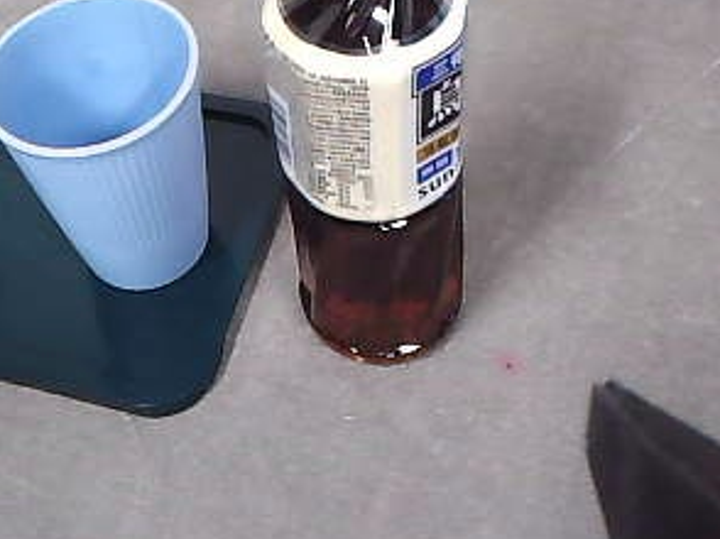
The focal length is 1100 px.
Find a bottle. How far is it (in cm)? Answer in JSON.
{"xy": [366, 15], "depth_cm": 30.6}
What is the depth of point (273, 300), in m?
0.46
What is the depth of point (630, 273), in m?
0.44
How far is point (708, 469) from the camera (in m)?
0.10
